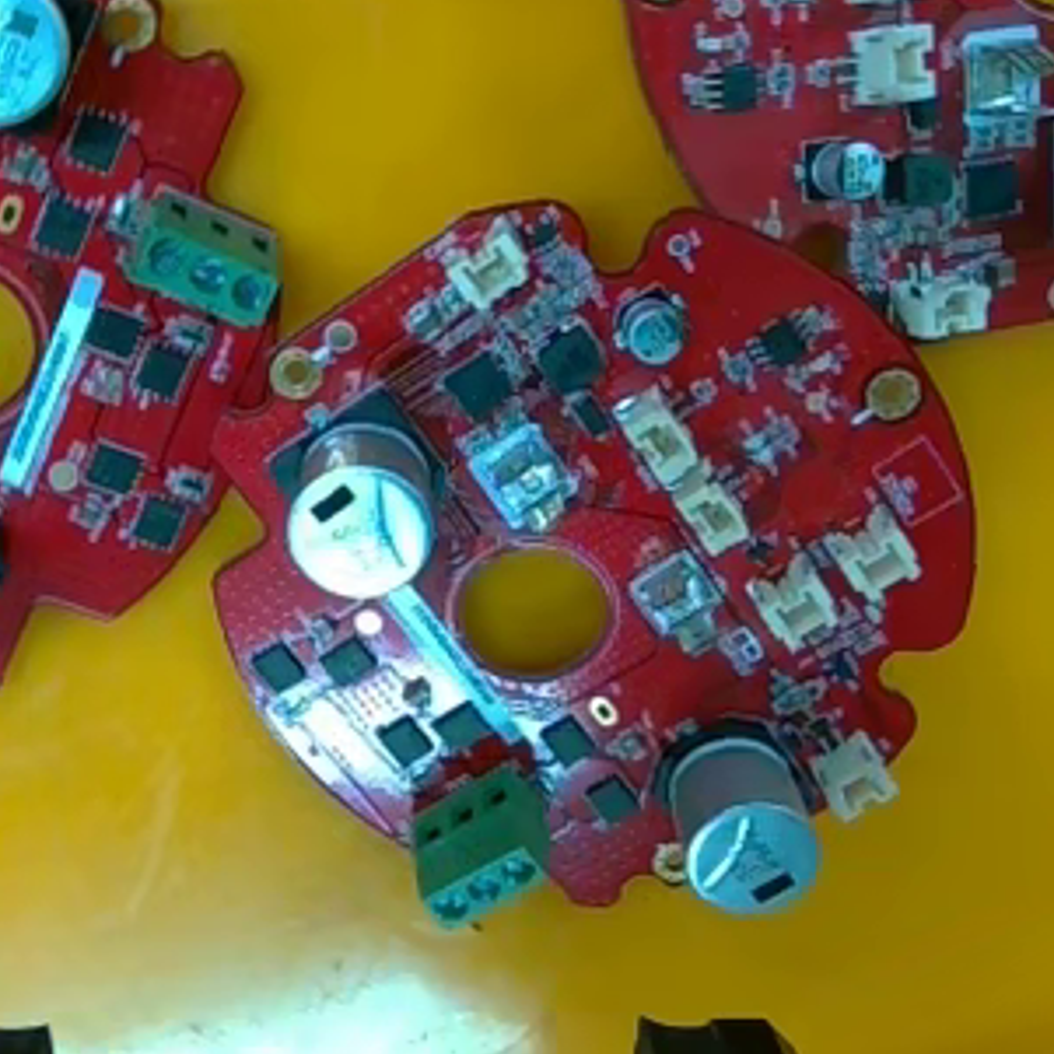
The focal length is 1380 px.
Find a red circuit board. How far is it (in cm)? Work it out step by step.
Location: (800, 407)
Edges: (240, 667), (945, 412)
Size in pixels = √((945 - 240)² + (667 - 412)²) = 750 px
Physical size ≈ 9.1 cm
Depth = focal length · physical size / size in pixels = 1380 · 9.1 / 750 = 16.7 cm
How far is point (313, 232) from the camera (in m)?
0.17
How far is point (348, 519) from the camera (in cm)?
14.9
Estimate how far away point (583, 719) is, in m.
0.18
